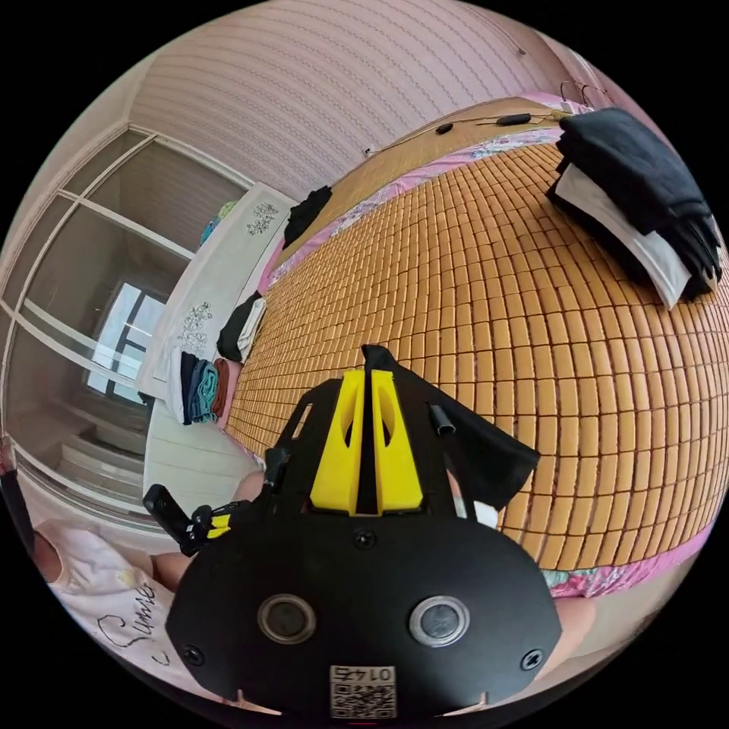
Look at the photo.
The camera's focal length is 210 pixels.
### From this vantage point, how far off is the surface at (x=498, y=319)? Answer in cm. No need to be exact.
Looks like 23 centimeters.

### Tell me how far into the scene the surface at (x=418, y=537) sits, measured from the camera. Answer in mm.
The surface at (x=418, y=537) sits about 44 millimeters away.

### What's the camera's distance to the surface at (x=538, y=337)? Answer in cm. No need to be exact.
About 19 centimeters from the camera.

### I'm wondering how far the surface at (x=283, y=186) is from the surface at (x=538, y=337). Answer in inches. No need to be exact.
80 inches or so.

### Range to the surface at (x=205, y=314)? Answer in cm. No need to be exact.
Around 105 centimeters.

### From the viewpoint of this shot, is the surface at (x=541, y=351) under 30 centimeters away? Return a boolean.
true

